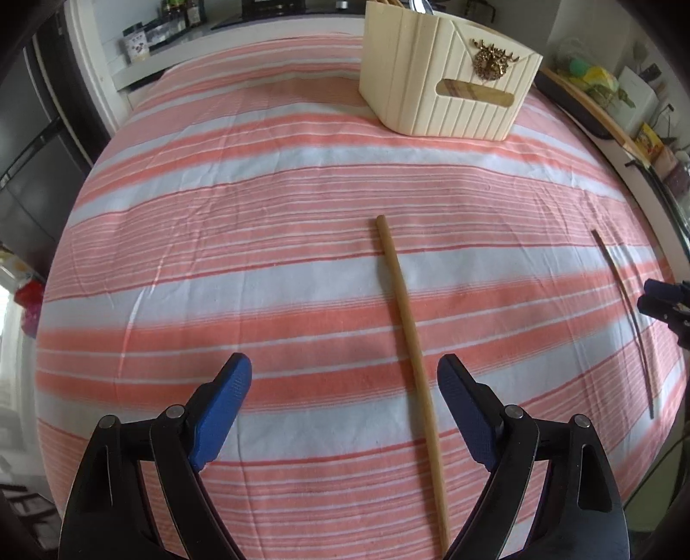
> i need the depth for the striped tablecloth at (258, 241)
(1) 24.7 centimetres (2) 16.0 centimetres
2
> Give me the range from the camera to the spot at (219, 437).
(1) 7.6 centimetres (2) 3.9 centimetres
1
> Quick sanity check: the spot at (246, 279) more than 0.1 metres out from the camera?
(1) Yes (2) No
1
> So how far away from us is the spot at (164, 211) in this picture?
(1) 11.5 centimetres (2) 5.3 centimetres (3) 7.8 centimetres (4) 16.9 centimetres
4
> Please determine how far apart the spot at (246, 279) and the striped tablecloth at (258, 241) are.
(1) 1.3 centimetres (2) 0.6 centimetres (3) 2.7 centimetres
3
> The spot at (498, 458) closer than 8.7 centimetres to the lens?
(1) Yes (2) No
1
